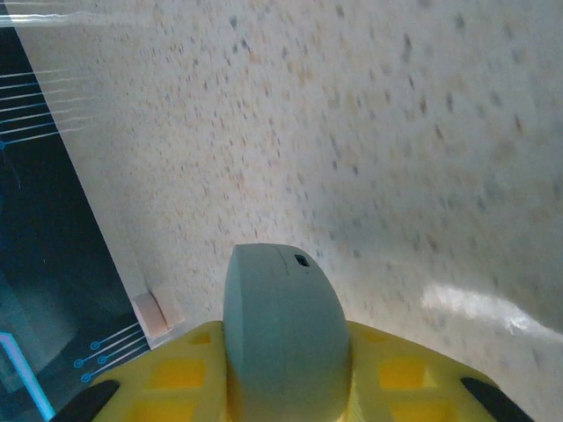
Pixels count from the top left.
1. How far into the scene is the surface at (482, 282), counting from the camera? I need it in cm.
8.8
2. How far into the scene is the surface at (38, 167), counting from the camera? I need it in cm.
64.5
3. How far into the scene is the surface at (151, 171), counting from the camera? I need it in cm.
26.9
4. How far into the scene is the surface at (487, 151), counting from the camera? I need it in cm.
7.6
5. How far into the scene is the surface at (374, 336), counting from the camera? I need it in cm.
8.1
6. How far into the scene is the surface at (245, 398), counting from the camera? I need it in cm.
7.0
